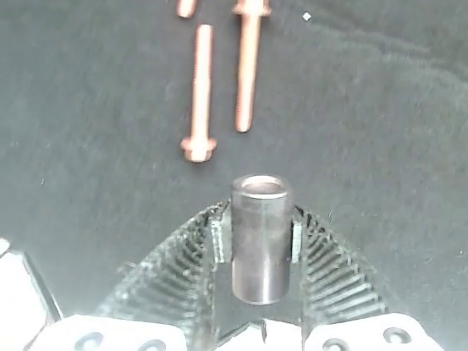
- wondering how long the dark sleeve at pixel (x=263, y=253) is
(in centimeters)
- I'd guess 4.1 cm.
- Ignore everything else; how wide is the dark sleeve at pixel (x=263, y=253) (centimeters)?
- The dark sleeve at pixel (x=263, y=253): about 1.9 cm.
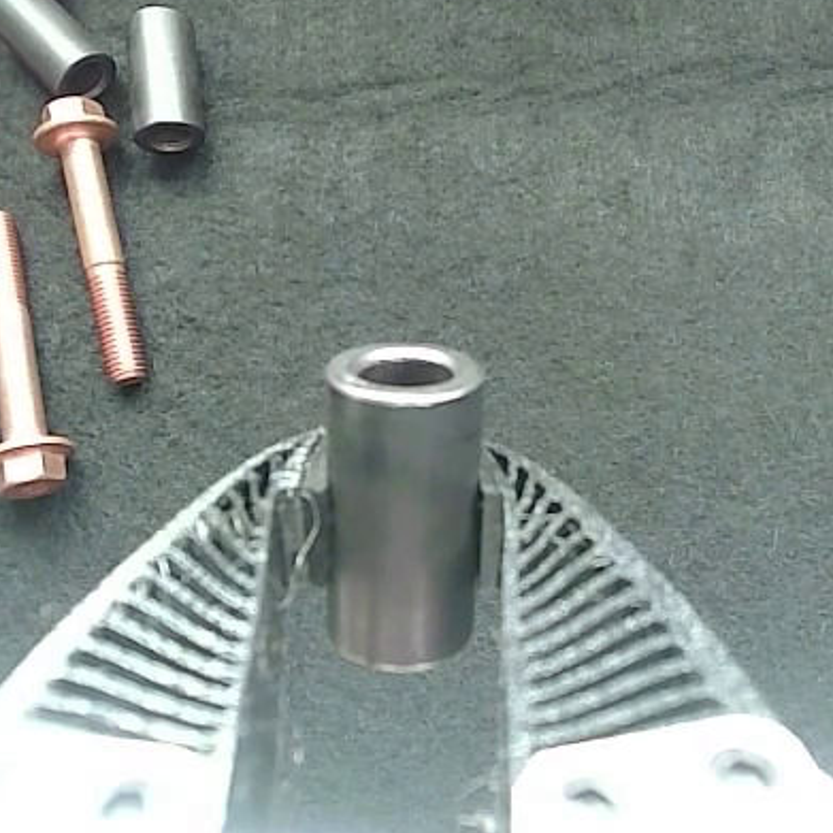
- wondering how long the sleeve at pixel (x=405, y=552) is
(in centimeters)
- I'd guess 4.0 cm.
- Ignore everything else; how wide is the sleeve at pixel (x=405, y=552) (centimeters)?
- The sleeve at pixel (x=405, y=552): about 1.9 cm.
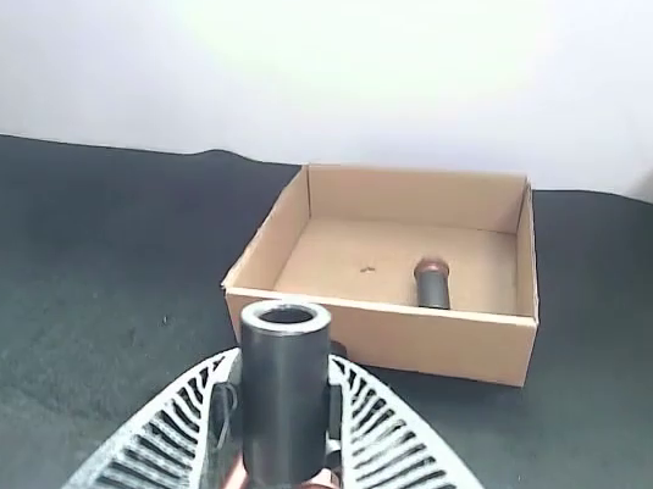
- wondering how long the black cylindrical sleeve at pixel (x=283, y=389) is
(in centimeters)
- I'd guess 3.9 cm.
- Ignore everything else; how wide is the black cylindrical sleeve at pixel (x=283, y=389) (centimeters)?
- The black cylindrical sleeve at pixel (x=283, y=389): about 1.8 cm.
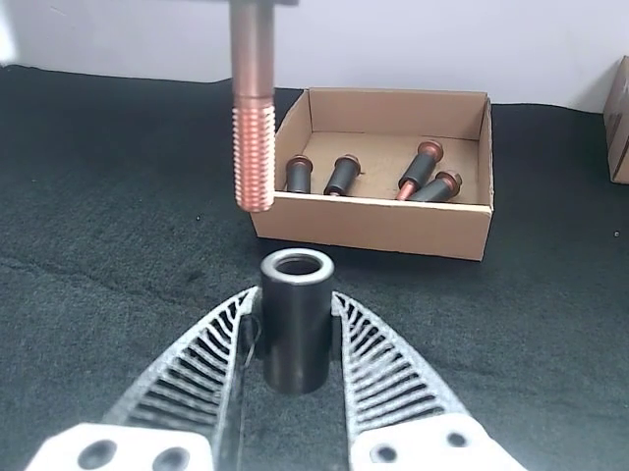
- wondering how long the black sleeve at pixel (x=295, y=329) is
(in centimeters)
- I'd guess 4.0 cm.
- Ignore everything else; how wide is the black sleeve at pixel (x=295, y=329) (centimeters)?
- The black sleeve at pixel (x=295, y=329): about 1.9 cm.
